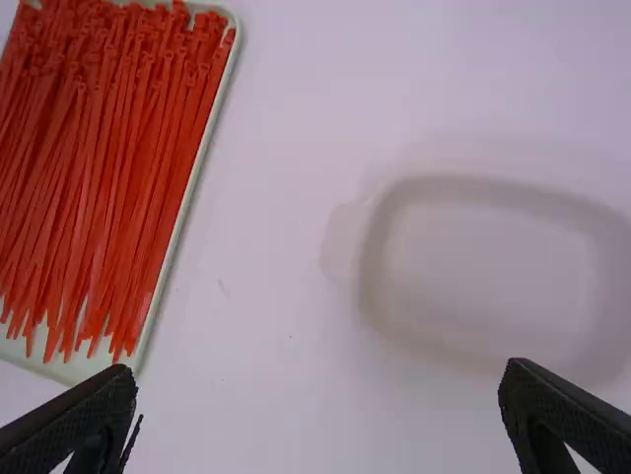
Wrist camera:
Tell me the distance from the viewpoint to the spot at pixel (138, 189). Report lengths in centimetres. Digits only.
35.8
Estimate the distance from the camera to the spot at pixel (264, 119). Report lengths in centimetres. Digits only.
35.2
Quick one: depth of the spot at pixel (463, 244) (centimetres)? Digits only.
30.1
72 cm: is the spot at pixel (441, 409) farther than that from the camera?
Nope.
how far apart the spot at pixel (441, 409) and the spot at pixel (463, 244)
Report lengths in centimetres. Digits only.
12.6
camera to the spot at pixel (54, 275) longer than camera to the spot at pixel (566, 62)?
Yep.
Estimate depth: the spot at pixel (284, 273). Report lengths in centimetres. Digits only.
32.7
